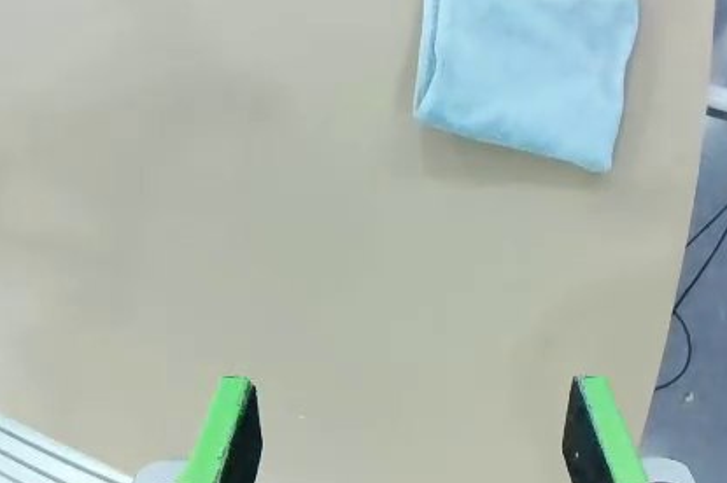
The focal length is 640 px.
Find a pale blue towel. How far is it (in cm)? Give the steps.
Location: (528, 34)
Edge pixels: (422, 26), (623, 75)
Apparent size = √((623 − 422)² + (75 − 26)²) = 207 px
True size ≈ 17.4 cm
Distance from the camera = focal length × true size ÷ apparent size = 640 × 17.4 ÷ 207 = 53.8 cm
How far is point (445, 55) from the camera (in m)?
0.508
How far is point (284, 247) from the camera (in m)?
0.523
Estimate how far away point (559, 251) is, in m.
0.498
